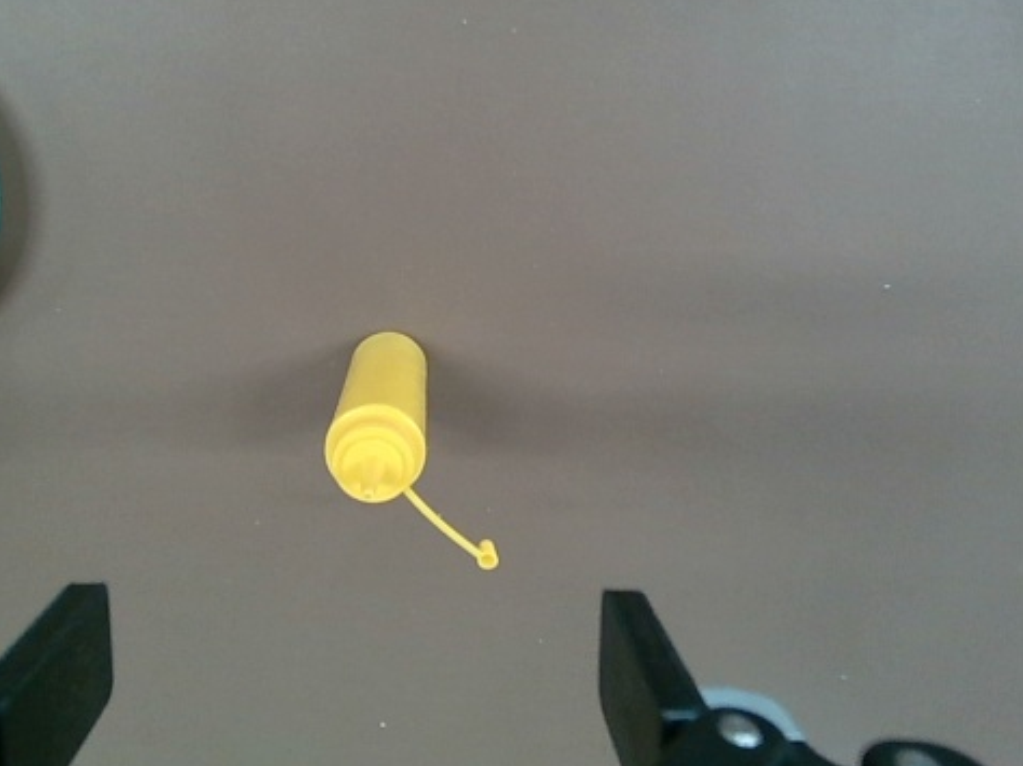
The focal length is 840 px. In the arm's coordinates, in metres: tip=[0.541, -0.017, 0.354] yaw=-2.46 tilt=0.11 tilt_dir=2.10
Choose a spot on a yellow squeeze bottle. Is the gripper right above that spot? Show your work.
Yellow squeeze bottle: pixel (376, 439)
Going straight down, the gripper lands at: (403, 275)
Gap right in the image ≈ -0.009 m
Gap up in the image ≈ -0.048 m
Image right, in the arm's axes = (cos(yaw), sin(yaw)) = (cos(-2.46), sin(-2.46)) = (-0.777, -0.630)
Image up, in the arm's axes = (-sin(yaw), cos(yaw)) = (0.630, -0.777)
Move = gap right × image right + gap up × image up = -0.009 × (-0.777, -0.630) + (-0.048) × (0.630, -0.777) = (-0.023, 0.043) m
Target = tip + move = (0.541, -0.017) + (-0.023, 0.043) = (0.518, 0.026) m
Length of the move = √((-0.023)² + 0.043²) = 0.049 m
Lined up (within 0.02 m)? 0.049 ≥ 0.02, so no
